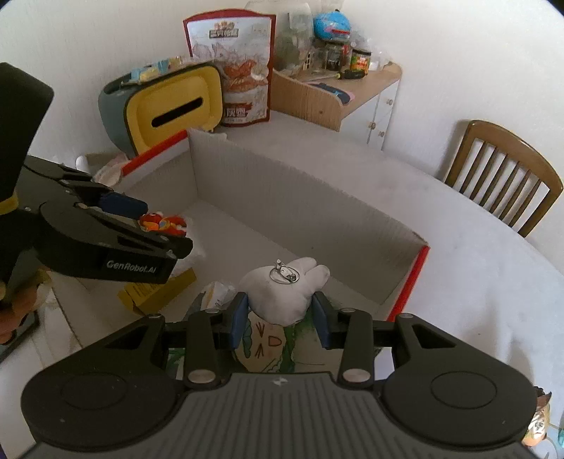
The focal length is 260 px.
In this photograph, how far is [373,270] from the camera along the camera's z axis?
23.0 cm

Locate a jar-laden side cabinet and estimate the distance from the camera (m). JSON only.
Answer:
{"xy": [366, 90], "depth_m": 0.608}

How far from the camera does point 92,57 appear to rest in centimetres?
30.6

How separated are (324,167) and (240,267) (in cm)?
21.9

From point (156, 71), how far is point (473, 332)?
1.774 ft

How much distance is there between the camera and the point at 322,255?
268 mm

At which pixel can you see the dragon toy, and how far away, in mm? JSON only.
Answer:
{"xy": [160, 222], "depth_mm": 218}

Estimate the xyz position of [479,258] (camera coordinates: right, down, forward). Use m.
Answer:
(0.289, 0.032, 0.302)

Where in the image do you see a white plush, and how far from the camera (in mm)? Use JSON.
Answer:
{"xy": [282, 293], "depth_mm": 132}

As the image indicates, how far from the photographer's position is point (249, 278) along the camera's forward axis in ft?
0.476

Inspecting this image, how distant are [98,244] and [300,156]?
0.374 meters

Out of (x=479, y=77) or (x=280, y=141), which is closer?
(x=280, y=141)

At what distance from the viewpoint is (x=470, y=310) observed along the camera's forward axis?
0.253 meters

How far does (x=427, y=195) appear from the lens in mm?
376

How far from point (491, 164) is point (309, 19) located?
779 millimetres

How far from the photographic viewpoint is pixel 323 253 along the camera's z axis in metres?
0.264

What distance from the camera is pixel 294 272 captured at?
144 mm

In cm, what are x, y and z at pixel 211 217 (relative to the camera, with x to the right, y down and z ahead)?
(-8.7, -2.4, 32.9)

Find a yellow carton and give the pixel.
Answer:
(159,290)

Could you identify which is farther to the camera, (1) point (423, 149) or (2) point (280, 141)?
(1) point (423, 149)

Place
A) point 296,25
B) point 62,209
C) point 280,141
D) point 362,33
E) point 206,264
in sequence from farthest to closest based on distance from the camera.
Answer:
point 362,33 > point 296,25 > point 280,141 > point 206,264 > point 62,209
